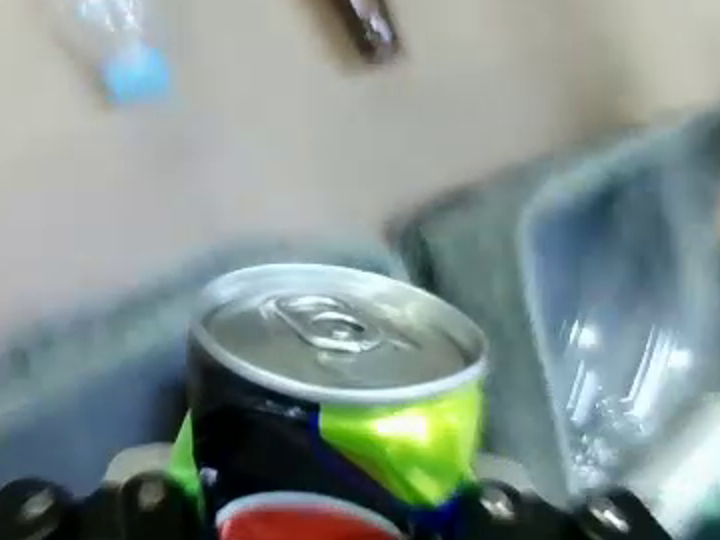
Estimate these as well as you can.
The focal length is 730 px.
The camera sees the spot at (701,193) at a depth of 54 cm.
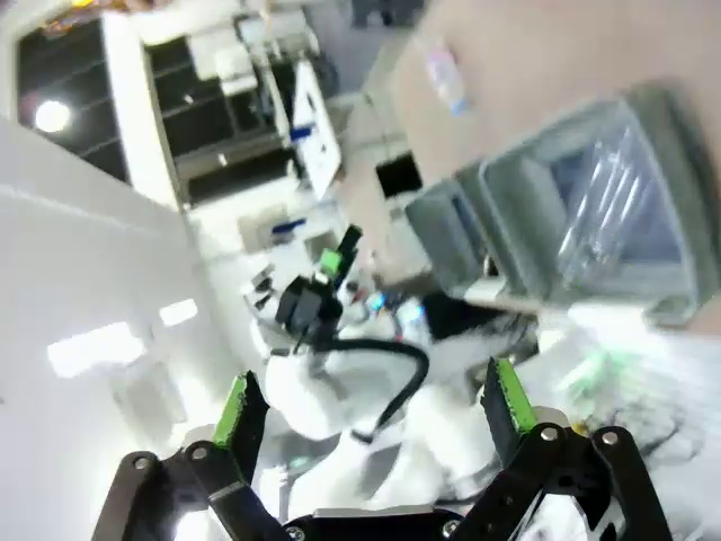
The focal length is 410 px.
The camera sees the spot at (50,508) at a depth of 127 cm.
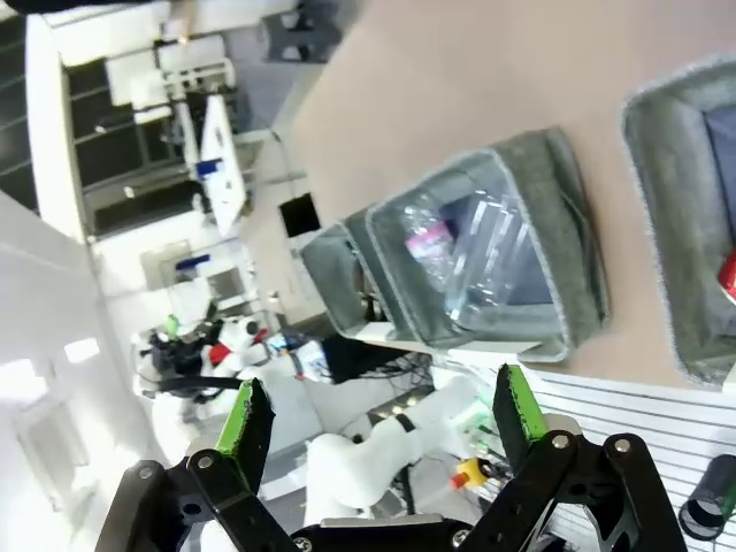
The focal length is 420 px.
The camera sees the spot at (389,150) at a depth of 67 cm.
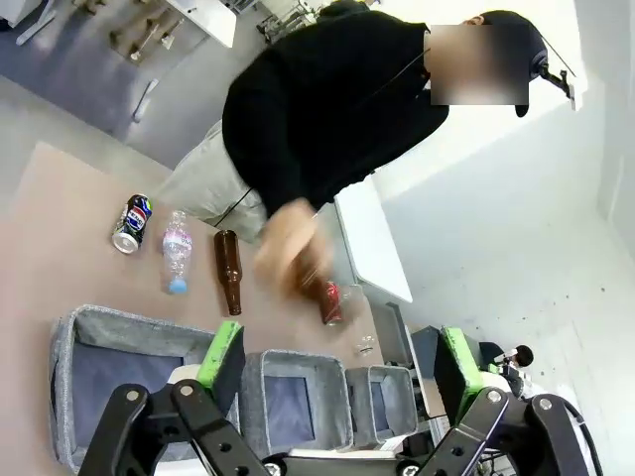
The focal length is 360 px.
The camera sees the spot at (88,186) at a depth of 59 cm.
